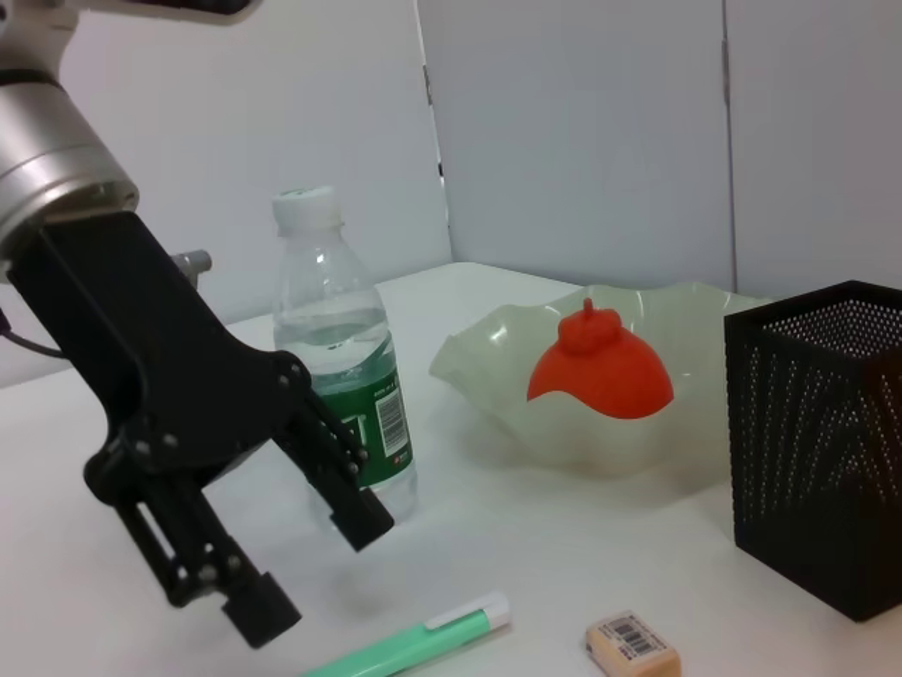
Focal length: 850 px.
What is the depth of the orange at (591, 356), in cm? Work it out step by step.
Physical size ≈ 7.0 cm
Endpoints: (549, 347), (667, 373)
Size in pixels = √((667 - 549)² + (373 - 347)²) = 121 px
Depth = focal length · physical size / size in pixels = 850 · 7.0 / 121 = 49.2 cm
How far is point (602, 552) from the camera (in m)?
0.40
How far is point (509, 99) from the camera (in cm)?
87.4
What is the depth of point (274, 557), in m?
0.44
